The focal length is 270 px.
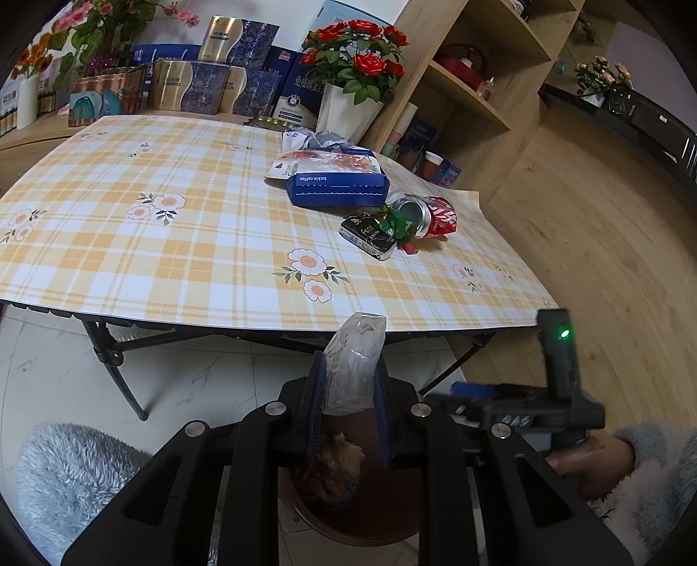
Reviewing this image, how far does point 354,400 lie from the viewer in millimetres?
116

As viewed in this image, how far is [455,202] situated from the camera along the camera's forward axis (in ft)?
2.600

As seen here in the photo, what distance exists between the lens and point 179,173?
281 millimetres

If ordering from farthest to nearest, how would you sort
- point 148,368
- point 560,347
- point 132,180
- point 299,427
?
point 148,368, point 132,180, point 560,347, point 299,427

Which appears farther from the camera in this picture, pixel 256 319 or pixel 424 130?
pixel 424 130

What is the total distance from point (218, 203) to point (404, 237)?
234mm

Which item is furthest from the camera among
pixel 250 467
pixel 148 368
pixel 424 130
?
pixel 424 130

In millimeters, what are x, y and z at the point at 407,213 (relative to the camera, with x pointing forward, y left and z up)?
(352, -84, 104)

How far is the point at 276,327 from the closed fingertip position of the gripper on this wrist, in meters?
0.085

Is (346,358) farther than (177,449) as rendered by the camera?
Yes

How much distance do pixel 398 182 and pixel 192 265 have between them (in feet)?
1.847

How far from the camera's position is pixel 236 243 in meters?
0.240

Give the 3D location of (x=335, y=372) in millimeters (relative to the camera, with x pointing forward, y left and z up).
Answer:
(120, 5, -39)

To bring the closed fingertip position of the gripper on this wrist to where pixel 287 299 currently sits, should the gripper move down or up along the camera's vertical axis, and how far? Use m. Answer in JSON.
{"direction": "up", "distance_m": 0.027}

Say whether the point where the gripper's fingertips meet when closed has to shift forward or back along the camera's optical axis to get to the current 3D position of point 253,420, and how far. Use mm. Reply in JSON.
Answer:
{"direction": "back", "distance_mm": 61}

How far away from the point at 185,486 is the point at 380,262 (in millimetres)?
300

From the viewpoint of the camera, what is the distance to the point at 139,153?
0.279m

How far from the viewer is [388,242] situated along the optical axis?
328 mm

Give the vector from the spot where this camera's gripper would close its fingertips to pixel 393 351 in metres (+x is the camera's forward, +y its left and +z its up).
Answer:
(0.779, -0.163, -0.181)

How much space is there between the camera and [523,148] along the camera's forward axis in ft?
2.473

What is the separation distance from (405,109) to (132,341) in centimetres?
84.0

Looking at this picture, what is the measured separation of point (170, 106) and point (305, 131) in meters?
0.534

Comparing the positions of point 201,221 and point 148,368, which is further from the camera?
point 148,368

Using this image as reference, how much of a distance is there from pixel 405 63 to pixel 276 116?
45.9 cm

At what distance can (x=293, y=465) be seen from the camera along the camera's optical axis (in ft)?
0.208

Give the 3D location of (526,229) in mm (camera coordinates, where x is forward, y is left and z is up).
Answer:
(778, -635, 213)

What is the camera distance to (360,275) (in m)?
0.286
